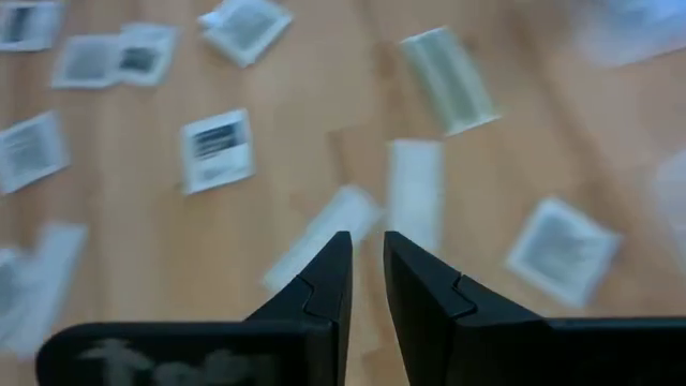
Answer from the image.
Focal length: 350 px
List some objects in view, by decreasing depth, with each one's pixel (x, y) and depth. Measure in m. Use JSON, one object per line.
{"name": "white rectangular packet", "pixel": [85, 61], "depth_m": 0.293}
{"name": "white rectangular packet", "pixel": [147, 49], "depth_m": 0.291}
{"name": "white rectangular packet", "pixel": [242, 30], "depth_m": 0.286}
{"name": "white rectangular packet", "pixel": [31, 150], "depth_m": 0.274}
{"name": "green white packet", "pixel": [455, 86], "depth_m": 0.263}
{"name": "white rectangular packet", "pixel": [217, 150], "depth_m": 0.262}
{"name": "clear plastic bag", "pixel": [610, 32], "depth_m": 0.262}
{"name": "white rectangular packet", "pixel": [353, 210], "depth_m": 0.244}
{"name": "white rectangular packet", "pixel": [415, 202], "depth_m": 0.242}
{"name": "white rectangular packet", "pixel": [560, 250], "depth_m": 0.225}

